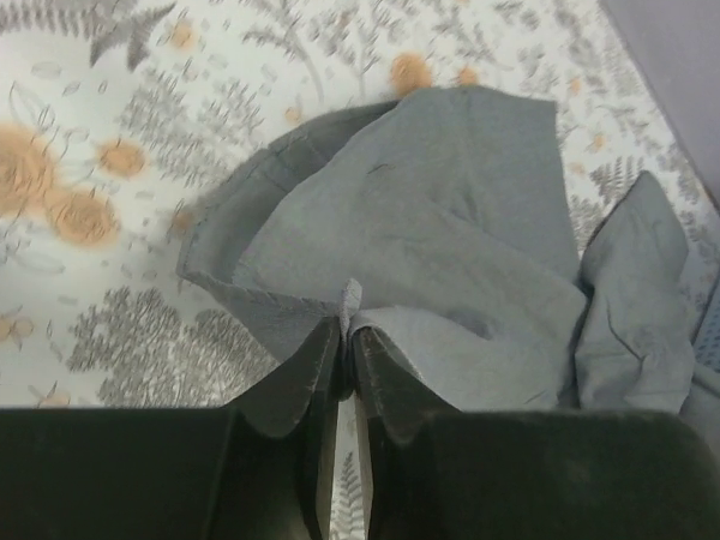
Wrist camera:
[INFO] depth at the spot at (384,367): 10.2 cm.
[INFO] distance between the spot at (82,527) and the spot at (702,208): 67.1 cm.
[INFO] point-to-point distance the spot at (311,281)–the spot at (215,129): 10.8 cm.
